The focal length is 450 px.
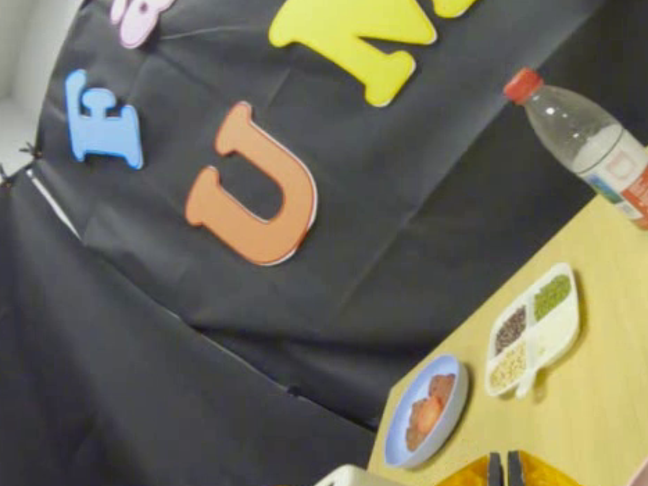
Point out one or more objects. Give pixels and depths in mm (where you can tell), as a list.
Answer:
- small blue dish (426, 411): 599 mm
- white divided tray (533, 328): 480 mm
- clear plastic water bottle (612, 161)

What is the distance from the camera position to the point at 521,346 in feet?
1.578

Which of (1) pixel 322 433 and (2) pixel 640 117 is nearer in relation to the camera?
(2) pixel 640 117

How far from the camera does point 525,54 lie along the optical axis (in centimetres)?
61.7

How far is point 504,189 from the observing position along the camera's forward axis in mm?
728

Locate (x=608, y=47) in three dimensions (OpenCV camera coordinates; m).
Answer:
(0.413, -0.376, 0.545)

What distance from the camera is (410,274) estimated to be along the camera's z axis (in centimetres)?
86.9

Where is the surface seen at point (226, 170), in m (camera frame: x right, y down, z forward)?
(-0.222, -0.173, 0.945)

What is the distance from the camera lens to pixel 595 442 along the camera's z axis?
274mm

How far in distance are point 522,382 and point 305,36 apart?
2.456 feet

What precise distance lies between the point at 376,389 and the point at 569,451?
2.392ft

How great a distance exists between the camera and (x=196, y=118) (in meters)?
0.931

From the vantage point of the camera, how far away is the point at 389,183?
2.669 ft

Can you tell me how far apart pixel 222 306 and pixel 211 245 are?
0.157m

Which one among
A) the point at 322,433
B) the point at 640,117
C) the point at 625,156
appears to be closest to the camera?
the point at 625,156

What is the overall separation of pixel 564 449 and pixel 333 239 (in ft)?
2.156

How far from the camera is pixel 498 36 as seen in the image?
2.051 feet

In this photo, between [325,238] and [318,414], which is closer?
[325,238]
